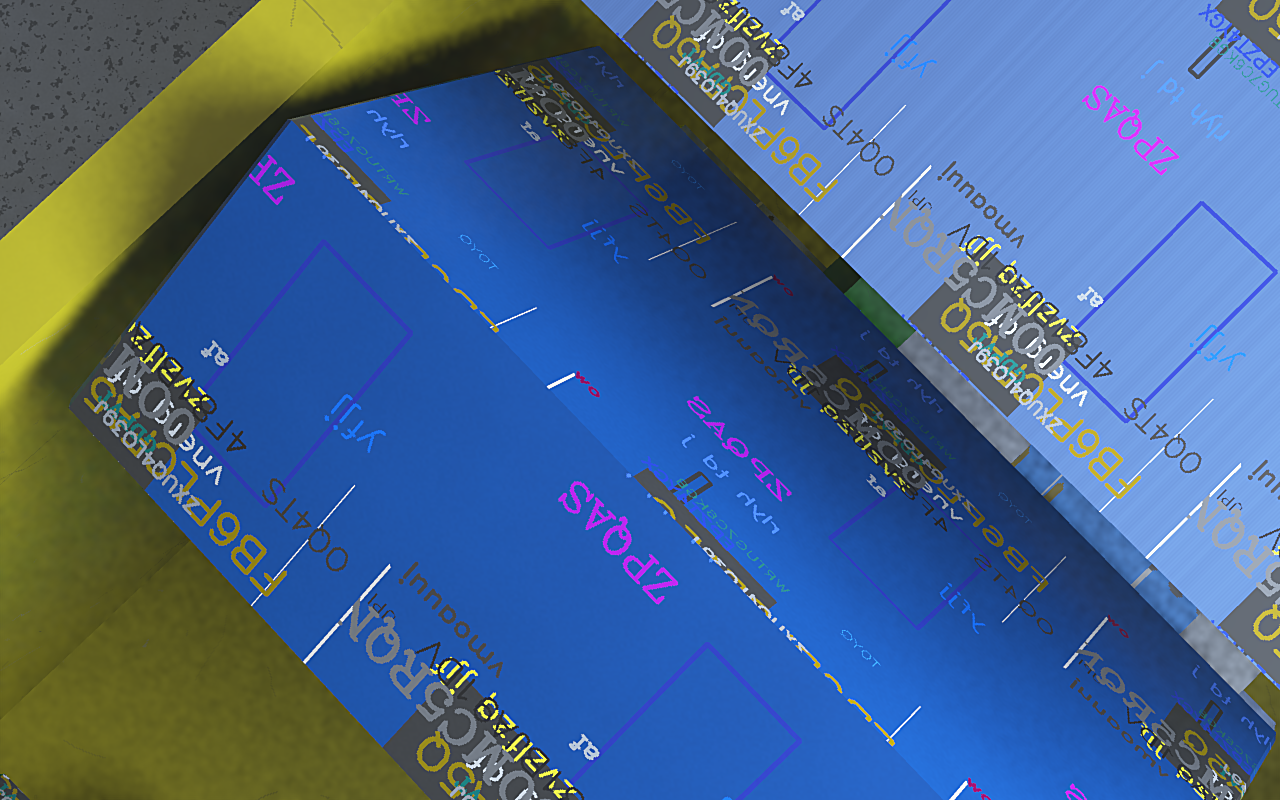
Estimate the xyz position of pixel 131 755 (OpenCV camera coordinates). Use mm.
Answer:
(-112, 78, 599)

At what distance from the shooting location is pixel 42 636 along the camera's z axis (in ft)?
1.850

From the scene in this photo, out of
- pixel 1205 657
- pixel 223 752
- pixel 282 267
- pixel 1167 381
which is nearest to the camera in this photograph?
pixel 1167 381

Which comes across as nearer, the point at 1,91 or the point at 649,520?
the point at 649,520

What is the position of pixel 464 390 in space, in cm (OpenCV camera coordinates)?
(-2.4, -0.1, 36.9)

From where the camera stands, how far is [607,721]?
37.2 cm

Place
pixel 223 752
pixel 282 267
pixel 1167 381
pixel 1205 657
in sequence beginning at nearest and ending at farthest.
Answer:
pixel 1167 381, pixel 282 267, pixel 1205 657, pixel 223 752

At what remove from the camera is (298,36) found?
397 millimetres

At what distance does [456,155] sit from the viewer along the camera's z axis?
39.6 cm

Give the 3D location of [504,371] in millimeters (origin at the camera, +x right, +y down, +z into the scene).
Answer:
(-18, -4, 366)

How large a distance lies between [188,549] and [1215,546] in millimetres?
317

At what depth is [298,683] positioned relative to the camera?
23.66 inches

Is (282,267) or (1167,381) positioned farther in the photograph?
(282,267)

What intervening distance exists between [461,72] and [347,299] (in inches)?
3.84

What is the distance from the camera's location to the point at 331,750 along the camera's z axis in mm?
599

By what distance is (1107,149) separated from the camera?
1.139ft

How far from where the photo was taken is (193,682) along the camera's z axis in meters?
0.601

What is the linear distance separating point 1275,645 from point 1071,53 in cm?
7.9

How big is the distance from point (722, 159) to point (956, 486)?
0.202 meters

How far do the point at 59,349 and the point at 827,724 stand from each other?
132 mm

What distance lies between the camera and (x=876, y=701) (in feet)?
1.185

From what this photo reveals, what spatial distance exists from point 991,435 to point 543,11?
0.106 metres
